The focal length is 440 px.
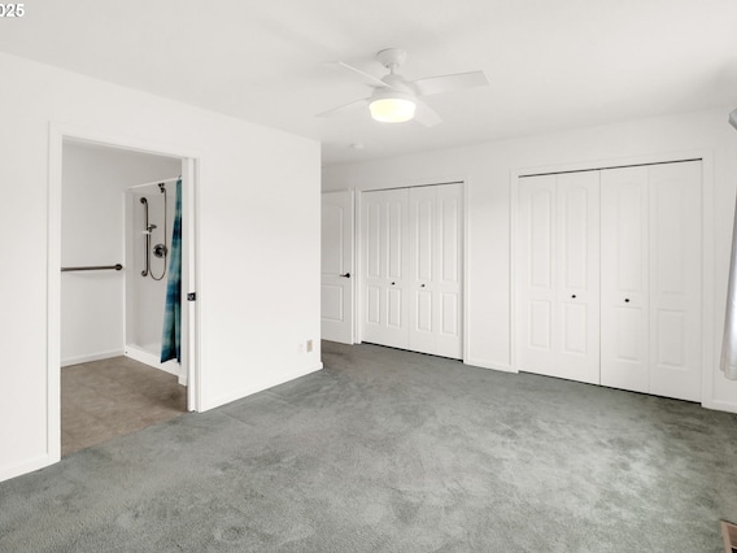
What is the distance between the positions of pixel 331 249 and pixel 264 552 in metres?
4.31

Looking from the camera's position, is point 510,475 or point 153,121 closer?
point 510,475

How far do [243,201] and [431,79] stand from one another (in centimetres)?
211

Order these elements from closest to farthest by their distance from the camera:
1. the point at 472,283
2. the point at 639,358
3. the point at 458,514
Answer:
the point at 458,514 → the point at 639,358 → the point at 472,283

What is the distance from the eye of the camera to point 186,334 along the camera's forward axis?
3459 millimetres

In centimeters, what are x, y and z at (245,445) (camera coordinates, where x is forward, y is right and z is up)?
(285, -79, -110)

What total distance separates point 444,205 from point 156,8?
3.39 meters

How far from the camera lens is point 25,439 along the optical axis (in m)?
2.56

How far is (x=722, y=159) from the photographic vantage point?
3.26 m

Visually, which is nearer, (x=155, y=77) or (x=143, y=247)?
(x=155, y=77)

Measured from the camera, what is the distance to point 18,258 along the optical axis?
8.22 feet

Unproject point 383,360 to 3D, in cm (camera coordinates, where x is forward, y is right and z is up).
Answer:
(490, 17, -94)

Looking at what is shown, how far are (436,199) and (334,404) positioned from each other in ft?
8.38

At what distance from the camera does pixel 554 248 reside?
412 cm

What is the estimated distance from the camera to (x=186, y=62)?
8.48ft

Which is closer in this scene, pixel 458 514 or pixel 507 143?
pixel 458 514

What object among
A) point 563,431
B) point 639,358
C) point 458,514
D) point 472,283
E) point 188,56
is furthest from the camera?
point 472,283

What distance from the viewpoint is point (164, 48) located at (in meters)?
2.41

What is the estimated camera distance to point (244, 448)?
281 cm

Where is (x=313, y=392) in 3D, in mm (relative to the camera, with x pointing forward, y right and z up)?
(3841, -481, -1022)

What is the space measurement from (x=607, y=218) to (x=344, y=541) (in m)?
3.37

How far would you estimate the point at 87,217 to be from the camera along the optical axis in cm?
494

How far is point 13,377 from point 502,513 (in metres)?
2.75
